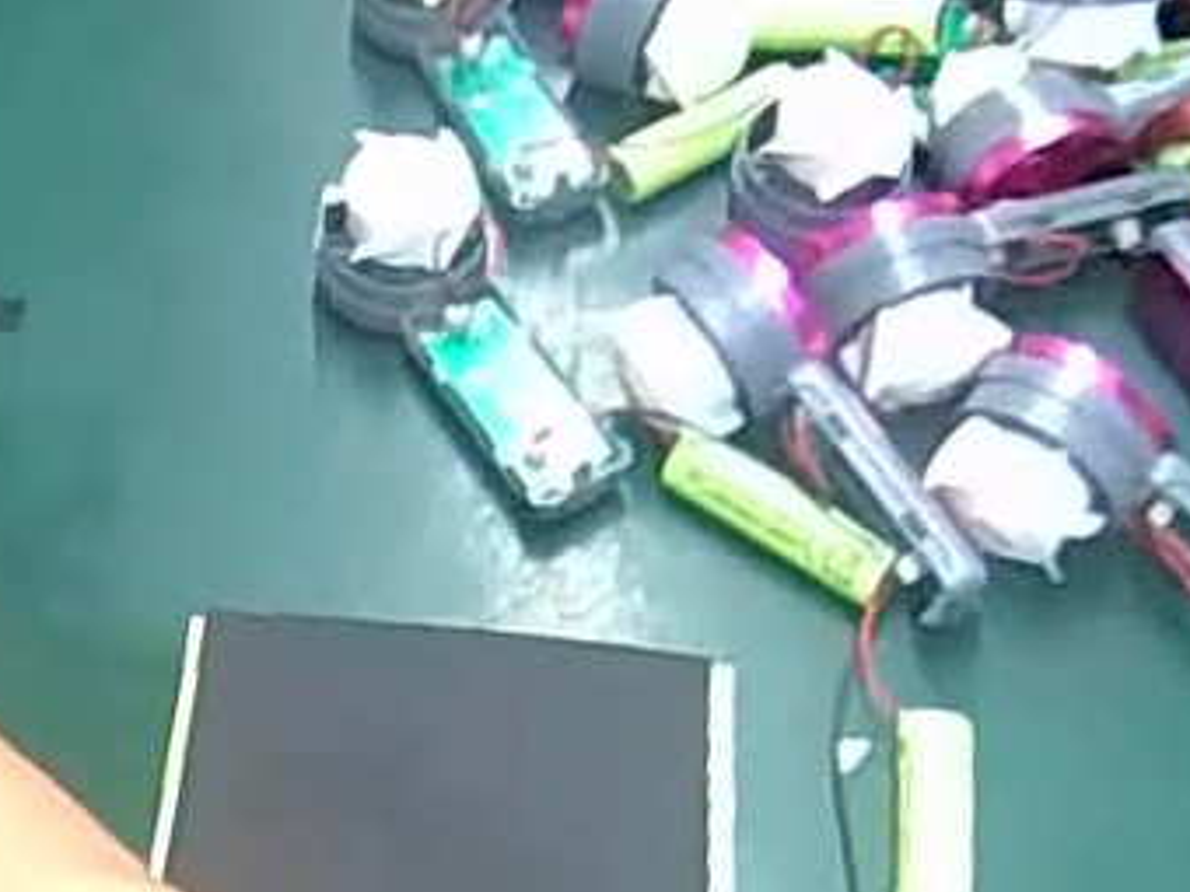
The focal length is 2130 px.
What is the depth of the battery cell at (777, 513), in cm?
43.7
